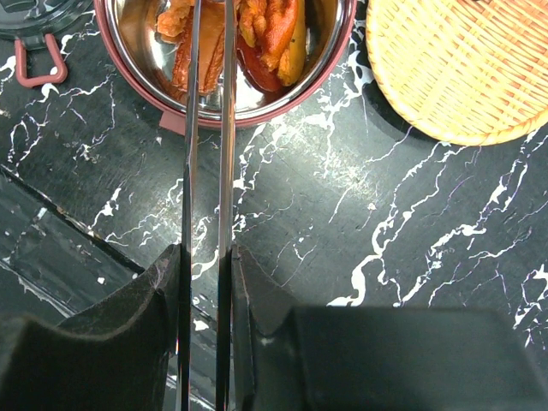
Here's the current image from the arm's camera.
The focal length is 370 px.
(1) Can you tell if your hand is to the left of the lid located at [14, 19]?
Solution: No.
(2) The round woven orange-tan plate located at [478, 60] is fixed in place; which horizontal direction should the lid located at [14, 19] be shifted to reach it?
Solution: right
